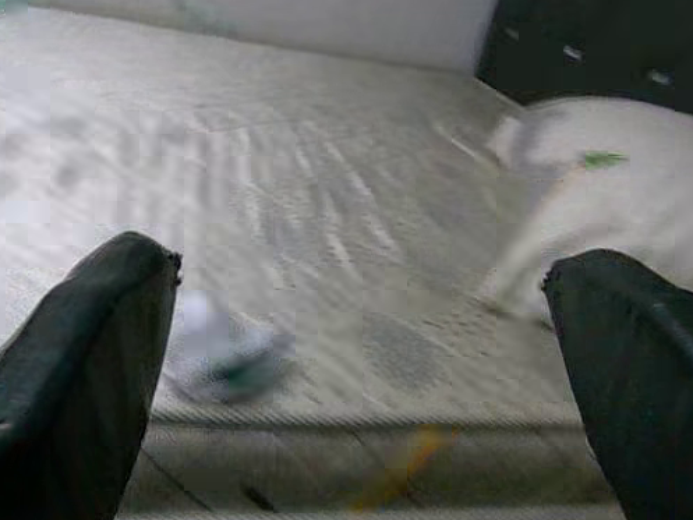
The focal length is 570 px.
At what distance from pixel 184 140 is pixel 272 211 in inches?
8.71

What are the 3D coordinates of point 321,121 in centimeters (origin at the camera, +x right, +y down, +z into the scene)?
(-4.5, -23.8, 97.6)

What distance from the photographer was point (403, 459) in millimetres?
404

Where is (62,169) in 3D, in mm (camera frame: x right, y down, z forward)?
(-322, -102, 623)

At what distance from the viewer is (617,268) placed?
0.296ft

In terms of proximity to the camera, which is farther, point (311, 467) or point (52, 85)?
point (52, 85)

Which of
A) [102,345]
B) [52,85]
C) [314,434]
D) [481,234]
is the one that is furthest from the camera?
[52,85]

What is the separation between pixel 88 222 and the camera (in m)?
0.537

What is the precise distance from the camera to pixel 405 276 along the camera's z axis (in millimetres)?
575

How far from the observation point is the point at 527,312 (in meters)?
0.543

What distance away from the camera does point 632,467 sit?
0.267 ft

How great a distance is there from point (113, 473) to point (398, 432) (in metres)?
0.348

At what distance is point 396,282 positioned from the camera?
563mm

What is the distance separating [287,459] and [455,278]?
28.8cm

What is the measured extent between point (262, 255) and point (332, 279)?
72 millimetres

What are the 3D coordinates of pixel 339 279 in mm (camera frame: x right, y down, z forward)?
(-8, 19, 545)

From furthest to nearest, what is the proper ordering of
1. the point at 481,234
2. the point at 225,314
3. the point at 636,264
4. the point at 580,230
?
1. the point at 481,234
2. the point at 580,230
3. the point at 225,314
4. the point at 636,264

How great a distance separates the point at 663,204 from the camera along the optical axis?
1.762 ft

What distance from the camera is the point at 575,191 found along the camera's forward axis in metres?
0.579

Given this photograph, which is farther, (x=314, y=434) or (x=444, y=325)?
(x=444, y=325)

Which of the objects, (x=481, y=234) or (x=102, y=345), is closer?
(x=102, y=345)

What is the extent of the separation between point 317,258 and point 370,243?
0.078m

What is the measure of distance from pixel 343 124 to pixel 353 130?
0.104 feet
